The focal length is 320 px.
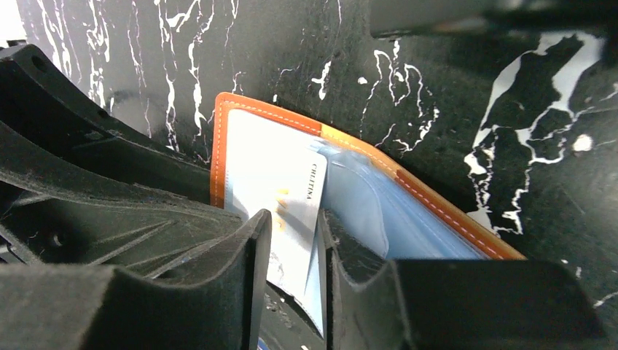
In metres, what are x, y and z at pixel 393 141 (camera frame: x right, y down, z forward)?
(0.033, -0.014, 0.123)

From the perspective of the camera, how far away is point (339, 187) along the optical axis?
13.3 centimetres

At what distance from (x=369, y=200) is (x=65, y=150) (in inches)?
5.78

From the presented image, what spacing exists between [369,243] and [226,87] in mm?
118

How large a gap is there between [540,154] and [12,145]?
0.176m

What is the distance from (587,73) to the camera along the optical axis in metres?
0.082

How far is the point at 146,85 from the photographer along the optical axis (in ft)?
0.796

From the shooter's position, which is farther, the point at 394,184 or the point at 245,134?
the point at 245,134

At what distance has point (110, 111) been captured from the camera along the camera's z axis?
12.17 inches

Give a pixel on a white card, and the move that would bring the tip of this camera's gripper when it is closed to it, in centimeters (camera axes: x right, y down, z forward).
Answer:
(277, 186), offset (-0.8, -1.4, 0.5)

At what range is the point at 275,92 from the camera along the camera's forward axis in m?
0.156

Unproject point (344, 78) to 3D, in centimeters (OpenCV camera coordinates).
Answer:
(1.4, -4.1, 12.9)

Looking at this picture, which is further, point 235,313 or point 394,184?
point 394,184

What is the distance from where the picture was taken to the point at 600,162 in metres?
0.085

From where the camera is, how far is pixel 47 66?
14.4cm

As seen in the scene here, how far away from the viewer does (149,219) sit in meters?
0.146

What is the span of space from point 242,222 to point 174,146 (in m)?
0.111
